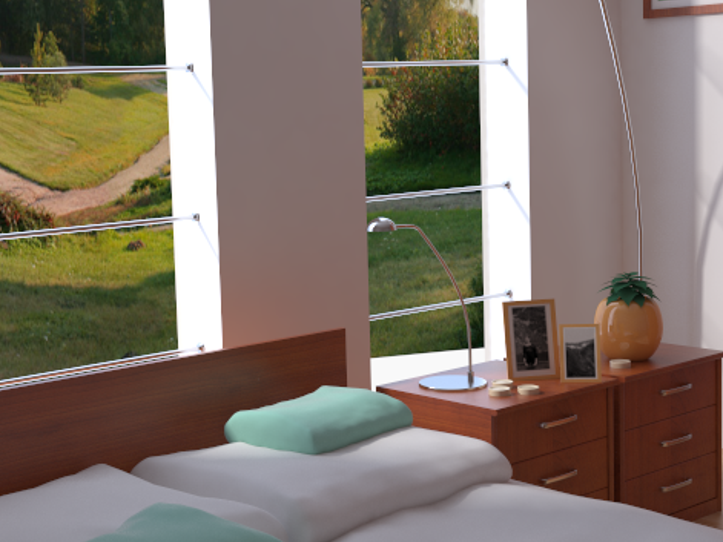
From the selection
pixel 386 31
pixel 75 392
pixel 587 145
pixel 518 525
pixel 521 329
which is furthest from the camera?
pixel 386 31

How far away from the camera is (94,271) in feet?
17.9

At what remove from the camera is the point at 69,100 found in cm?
531

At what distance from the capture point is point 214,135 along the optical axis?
333 cm

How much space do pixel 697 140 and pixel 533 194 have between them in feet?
1.78

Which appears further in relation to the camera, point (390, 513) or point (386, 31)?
point (386, 31)

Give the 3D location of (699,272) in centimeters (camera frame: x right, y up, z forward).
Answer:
(104, 0, 433)

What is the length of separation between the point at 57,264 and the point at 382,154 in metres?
1.54

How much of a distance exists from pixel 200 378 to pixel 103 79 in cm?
264

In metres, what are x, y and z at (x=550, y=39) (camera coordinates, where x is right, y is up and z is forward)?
(0.57, 0.70, 4.20)

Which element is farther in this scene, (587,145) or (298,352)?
(587,145)

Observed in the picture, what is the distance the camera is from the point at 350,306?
3.70 m

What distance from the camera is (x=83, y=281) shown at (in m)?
5.42

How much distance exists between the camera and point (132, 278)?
5534 millimetres

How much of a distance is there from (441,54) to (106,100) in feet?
5.06

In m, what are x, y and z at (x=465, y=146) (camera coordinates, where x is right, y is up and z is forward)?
(0.46, 0.56, 6.13)

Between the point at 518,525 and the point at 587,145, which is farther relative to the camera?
the point at 587,145

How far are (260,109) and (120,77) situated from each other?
2150 millimetres

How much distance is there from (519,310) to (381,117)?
275 cm

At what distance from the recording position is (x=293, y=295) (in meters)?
3.55

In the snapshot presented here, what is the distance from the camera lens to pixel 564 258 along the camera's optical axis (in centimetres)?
432

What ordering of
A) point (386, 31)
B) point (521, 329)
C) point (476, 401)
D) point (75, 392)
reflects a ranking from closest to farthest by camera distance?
point (75, 392) → point (476, 401) → point (521, 329) → point (386, 31)

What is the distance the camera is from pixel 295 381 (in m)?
3.24
